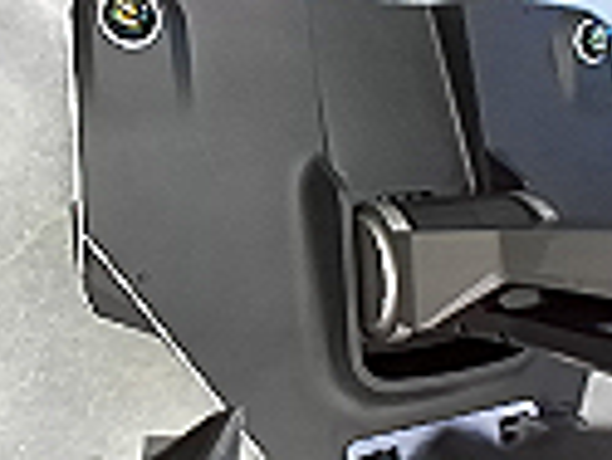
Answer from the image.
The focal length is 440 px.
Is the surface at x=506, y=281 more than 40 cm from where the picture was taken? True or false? false
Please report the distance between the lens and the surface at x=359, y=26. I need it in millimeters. 520 mm
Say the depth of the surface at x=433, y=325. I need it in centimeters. 32.9 cm
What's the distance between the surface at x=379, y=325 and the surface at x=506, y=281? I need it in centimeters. 12.0 cm
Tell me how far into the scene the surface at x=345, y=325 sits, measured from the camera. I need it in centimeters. 39.4 cm
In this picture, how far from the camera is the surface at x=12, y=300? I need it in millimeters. 644 mm
